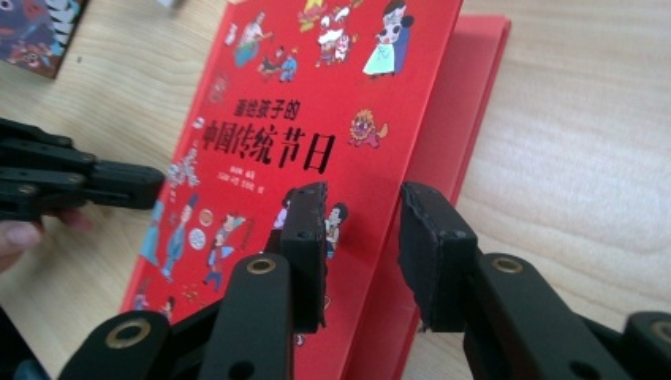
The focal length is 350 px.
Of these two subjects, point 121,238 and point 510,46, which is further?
point 121,238

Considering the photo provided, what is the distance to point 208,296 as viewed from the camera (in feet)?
0.576

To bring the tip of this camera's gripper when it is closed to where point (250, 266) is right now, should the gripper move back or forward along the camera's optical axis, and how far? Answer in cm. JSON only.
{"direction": "back", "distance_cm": 4.3}

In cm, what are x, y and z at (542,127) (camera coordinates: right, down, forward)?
(9.0, -2.7, 14.8)

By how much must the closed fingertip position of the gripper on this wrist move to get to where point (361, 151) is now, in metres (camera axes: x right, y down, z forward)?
(0.001, -0.021, 0.016)

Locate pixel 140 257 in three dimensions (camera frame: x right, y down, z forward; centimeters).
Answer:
(-12.6, 4.4, 22.1)

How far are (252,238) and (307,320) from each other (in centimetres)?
9.6

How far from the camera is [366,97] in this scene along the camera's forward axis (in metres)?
0.134

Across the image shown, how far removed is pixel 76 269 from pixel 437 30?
11.85 inches

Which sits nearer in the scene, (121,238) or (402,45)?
(402,45)

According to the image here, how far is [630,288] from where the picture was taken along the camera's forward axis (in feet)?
0.414

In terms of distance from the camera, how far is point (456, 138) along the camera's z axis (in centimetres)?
15.6

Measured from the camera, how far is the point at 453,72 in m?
0.164

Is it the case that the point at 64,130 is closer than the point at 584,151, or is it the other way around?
the point at 584,151

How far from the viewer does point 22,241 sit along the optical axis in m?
0.182

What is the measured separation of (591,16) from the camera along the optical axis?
14.8 cm

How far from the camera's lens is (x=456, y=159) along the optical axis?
154 millimetres

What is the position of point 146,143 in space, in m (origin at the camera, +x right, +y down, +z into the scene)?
(-0.141, -0.035, 0.256)

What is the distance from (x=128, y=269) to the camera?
23.9 cm

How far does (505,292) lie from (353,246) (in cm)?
6.3

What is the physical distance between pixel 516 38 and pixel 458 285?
137mm

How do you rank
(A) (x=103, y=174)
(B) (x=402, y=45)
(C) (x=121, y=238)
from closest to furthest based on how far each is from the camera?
(B) (x=402, y=45)
(A) (x=103, y=174)
(C) (x=121, y=238)

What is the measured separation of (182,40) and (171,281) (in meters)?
0.178

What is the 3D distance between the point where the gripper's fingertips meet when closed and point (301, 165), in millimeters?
53

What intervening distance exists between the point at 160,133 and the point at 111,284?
113 mm

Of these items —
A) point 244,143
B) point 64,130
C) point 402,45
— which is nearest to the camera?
point 402,45

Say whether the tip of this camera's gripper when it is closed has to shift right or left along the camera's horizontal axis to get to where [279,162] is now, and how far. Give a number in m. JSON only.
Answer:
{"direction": "left", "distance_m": 0.036}
